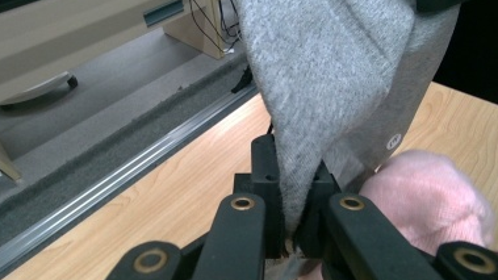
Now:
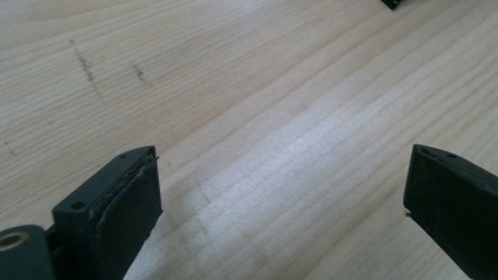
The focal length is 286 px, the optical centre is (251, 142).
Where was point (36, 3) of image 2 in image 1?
out of view
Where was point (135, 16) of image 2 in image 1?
out of view
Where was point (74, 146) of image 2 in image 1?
out of view
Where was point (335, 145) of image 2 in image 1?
out of view
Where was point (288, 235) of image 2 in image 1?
out of view
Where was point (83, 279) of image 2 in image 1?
on the gripper
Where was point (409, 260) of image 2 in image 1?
out of view
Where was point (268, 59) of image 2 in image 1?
out of view
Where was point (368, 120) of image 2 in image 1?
out of view
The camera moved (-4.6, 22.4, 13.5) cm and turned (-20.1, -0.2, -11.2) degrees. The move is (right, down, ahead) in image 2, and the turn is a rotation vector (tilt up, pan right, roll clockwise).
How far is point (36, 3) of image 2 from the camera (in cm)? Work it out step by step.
Match in image 1: out of view, so can't triangulate
Depth ≈ 15.6 cm
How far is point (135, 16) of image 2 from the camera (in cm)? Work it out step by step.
Match in image 1: out of view, so can't triangulate
Depth ≈ 15.5 cm
